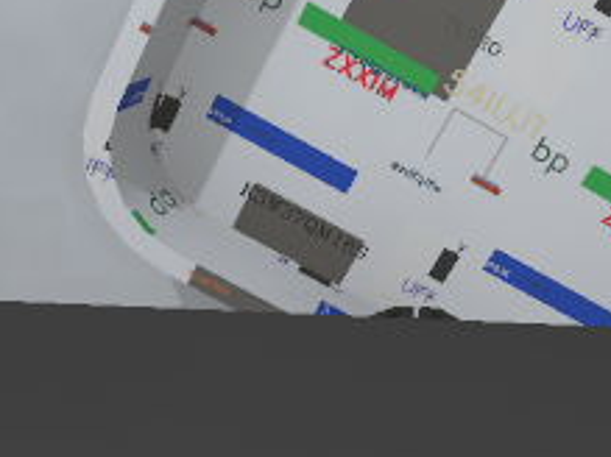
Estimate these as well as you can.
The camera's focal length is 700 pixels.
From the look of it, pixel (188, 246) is 177 mm from the camera.
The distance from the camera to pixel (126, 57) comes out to 158 mm.
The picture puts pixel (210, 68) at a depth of 177 mm.
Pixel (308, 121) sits 175 mm from the camera.
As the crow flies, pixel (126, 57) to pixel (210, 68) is 24 mm.
